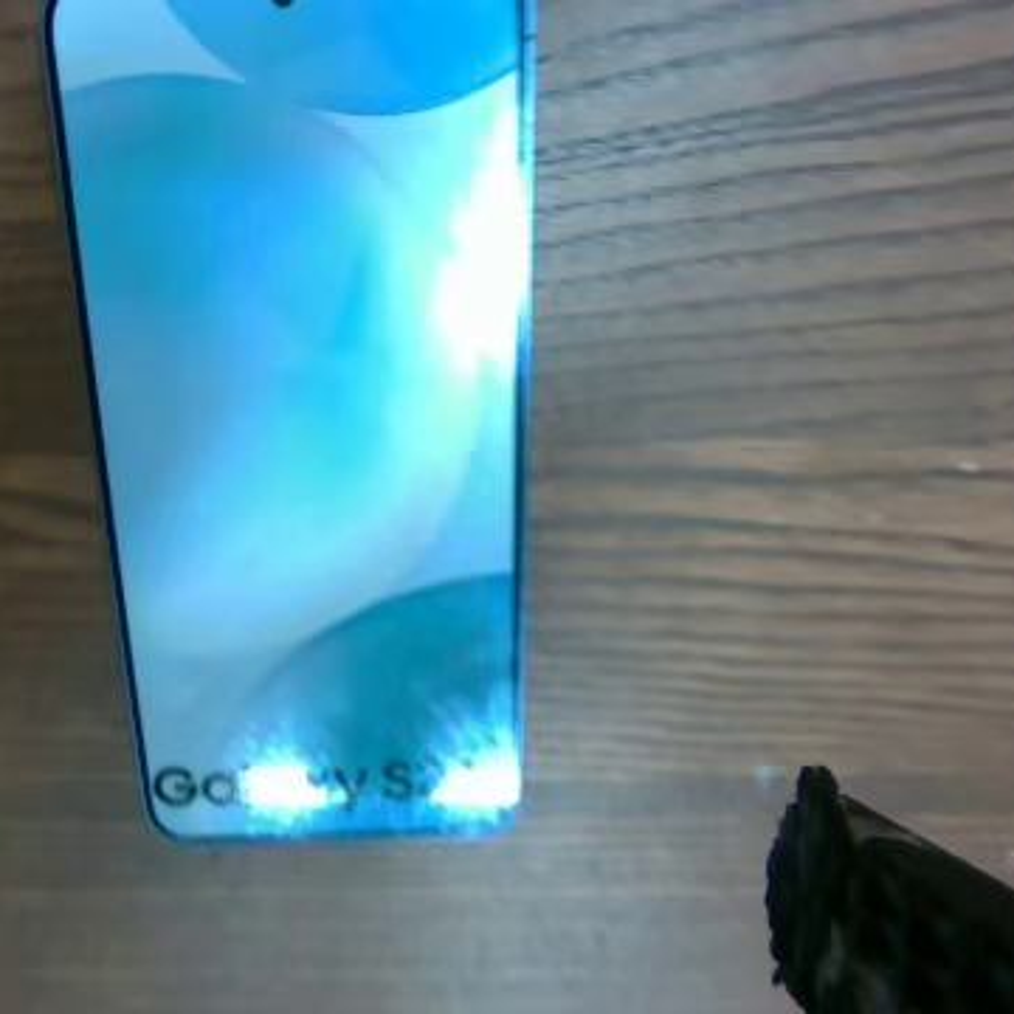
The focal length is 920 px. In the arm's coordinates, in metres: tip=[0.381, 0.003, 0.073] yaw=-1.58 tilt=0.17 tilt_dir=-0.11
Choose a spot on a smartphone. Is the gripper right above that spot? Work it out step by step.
Smartphone: at (297, 130)
Where the gripper would land: (371, 573)
Offset right in the picture ≈ -0.013 m
Offset up in the picture ≈ 0.076 m
Picture right, in the arm's axes = (cos(yaw), sin(yaw)) = (cos(-1.58), sin(-1.58)) = (-0.009, -1.000)
Picture up, in the arm's axes = (-sin(yaw), cos(yaw)) = (1.000, -0.009)
Move = offset right × picture right + offset up × picture up = -0.013 × (-0.009, -1.000) + 0.076 × (1.000, -0.009) = (0.076, 0.012) m
Target = tip + move = (0.381, 0.003) + (0.076, 0.012) = (0.457, 0.015) m
Distance to move = √(0.076² + 0.012²) = 0.077 m
Lined up (within 0.02 m)? 0.077 ≥ 0.02, so no
